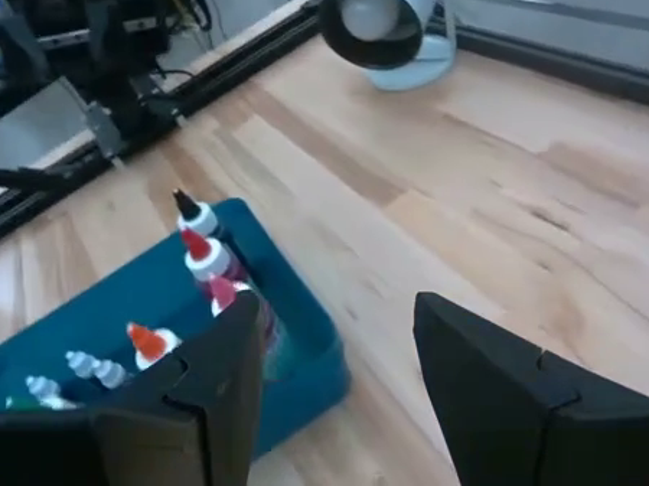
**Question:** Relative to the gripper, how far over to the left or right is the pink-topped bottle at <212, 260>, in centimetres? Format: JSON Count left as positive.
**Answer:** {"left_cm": 6.6}

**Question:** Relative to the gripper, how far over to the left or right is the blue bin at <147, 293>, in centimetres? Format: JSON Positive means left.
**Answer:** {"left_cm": 14.2}

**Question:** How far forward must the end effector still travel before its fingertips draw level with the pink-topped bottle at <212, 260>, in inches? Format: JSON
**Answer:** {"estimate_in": 7.4}

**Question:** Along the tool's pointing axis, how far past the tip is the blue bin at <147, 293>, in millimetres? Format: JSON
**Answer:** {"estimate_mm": 269}

